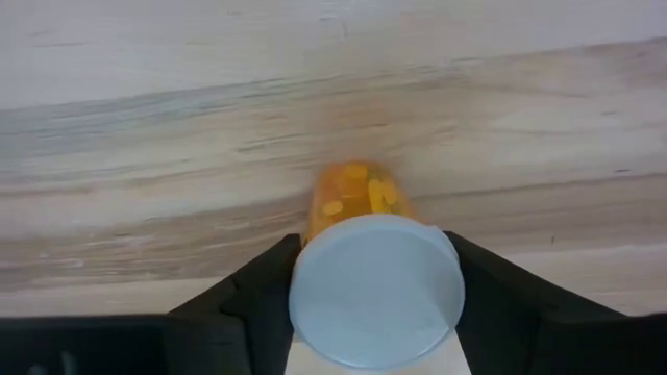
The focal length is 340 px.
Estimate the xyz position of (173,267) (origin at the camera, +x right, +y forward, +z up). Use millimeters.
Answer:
(-81, 166, -38)

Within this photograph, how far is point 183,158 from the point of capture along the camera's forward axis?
0.481 ft

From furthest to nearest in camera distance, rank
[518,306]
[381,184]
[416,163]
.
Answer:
[416,163] → [381,184] → [518,306]

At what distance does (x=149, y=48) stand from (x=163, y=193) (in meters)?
0.061

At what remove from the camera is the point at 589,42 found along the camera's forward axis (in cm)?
12.5

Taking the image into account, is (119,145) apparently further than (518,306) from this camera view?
Yes

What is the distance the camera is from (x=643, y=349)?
0.041m

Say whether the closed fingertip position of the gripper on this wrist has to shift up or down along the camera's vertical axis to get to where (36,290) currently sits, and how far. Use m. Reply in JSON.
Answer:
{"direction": "down", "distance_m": 0.033}

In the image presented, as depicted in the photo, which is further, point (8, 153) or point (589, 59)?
point (8, 153)

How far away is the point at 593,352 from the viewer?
0.048 m

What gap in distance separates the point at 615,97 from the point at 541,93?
0.029m

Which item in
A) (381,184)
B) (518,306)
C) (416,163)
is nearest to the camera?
(518,306)

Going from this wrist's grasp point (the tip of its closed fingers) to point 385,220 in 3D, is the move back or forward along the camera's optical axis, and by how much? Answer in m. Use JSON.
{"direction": "back", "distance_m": 0.032}

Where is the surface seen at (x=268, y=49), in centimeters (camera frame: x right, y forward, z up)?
(-2.6, 13.0, 5.5)

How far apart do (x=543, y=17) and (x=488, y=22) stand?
2.0 cm

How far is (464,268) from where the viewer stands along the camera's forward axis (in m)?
0.086

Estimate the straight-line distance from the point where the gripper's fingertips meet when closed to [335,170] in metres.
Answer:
0.046

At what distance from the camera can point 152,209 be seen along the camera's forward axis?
6.12 inches

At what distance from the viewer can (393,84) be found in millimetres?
133

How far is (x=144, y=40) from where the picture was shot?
0.130m

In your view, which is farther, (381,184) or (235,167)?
(235,167)

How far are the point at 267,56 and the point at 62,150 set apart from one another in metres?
0.101

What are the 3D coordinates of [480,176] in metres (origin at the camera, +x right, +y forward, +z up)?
(0.062, 0.145, 0.006)

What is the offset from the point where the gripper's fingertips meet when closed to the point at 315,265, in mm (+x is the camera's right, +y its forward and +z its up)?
(-15, -32, 2)

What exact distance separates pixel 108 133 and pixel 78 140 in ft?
0.048

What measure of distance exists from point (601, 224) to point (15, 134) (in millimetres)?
263

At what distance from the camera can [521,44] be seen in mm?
126
